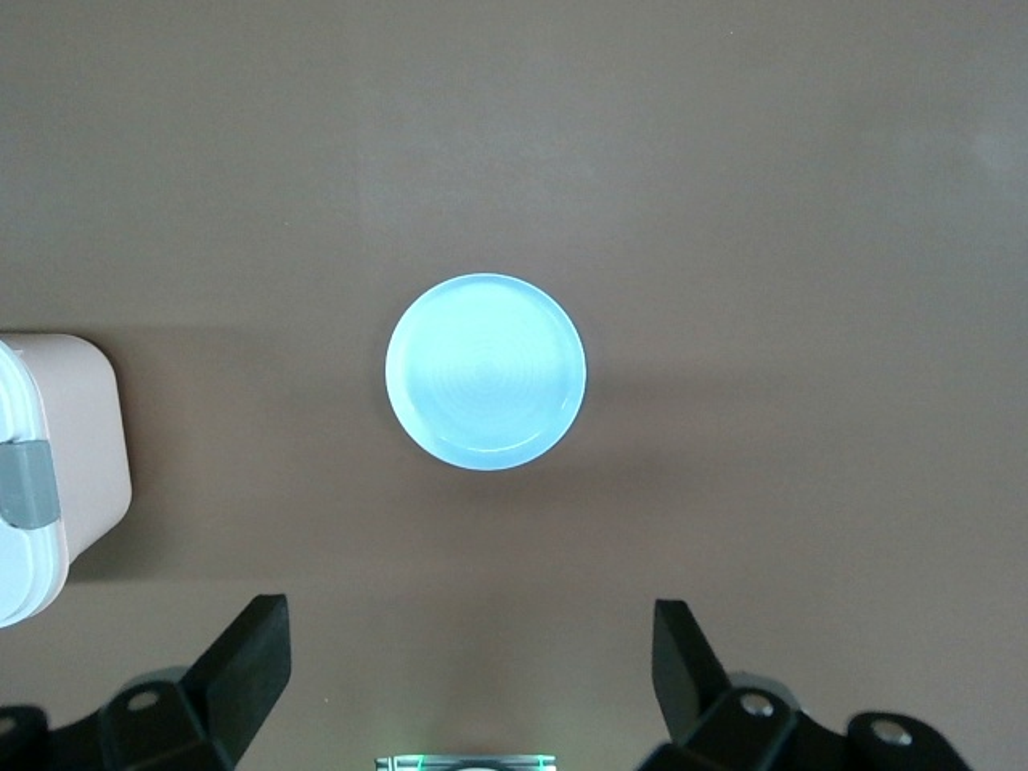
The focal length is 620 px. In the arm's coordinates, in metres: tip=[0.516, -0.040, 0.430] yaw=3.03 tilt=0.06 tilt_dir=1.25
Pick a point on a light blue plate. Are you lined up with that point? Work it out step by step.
Light blue plate: at (487, 357)
Where the gripper would land: (507, 371)
Error right in the image: about -0.019 m
Error up in the image: about 0.014 m
Image right, in the arm's axes = (cos(yaw), sin(yaw)) = (cos(3.03), sin(3.03)) = (-0.994, 0.111)
Image up, in the arm's axes = (-sin(yaw), cos(yaw)) = (-0.111, -0.994)
Move = error right * image right + error up * image up = -0.019 * (-0.994, 0.111) + 0.014 * (-0.111, -0.994) = (0.017, -0.016) m
Goal = tip + move = (0.516, -0.040) + (0.017, -0.016) = (0.533, -0.056) m
Length of the move = sqrt(0.017^2 + (-0.016)^2) = 0.023 m
Lined up (within 0.02 m)? 0.023 >= 0.02, so no
